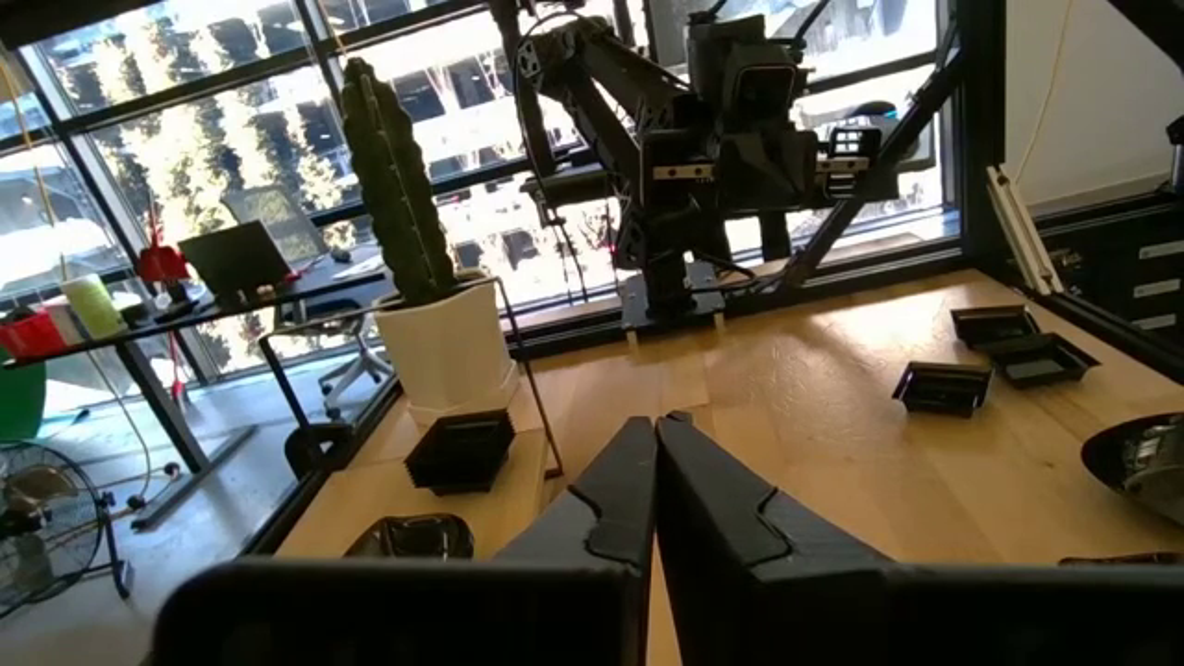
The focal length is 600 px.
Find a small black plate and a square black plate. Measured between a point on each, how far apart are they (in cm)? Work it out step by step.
Small black plate: at (1038, 359), depth ≈ 47.6 cm
Square black plate: at (454, 461), depth ≈ 45.8 cm
Difference across the image ≈ 47.1 cm
Depth difference = 47.6 - 45.8 = 1.8 cm
Straight-line distance = √(difference across the image² + depth difference²) = √(47.1² + 1.8²) = 47.1 cm
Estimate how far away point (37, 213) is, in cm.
325.7
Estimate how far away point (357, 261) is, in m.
2.172
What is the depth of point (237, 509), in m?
2.234
